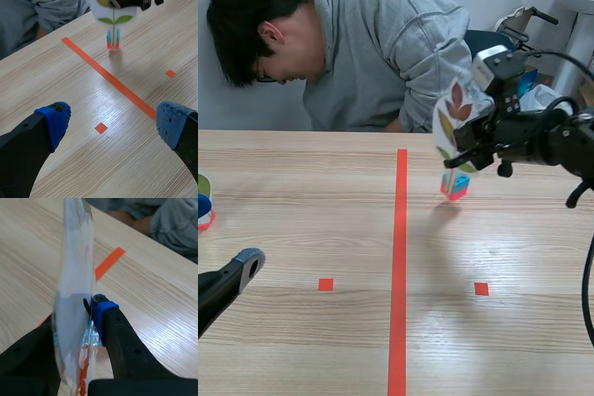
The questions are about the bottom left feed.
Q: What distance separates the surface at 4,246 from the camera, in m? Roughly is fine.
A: Approx. 0.32 metres
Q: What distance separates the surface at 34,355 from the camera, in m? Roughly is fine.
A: Approx. 0.07 metres
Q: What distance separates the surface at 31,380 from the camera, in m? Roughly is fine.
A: Approx. 0.05 metres
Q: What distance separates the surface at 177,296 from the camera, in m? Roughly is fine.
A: Approx. 0.28 metres
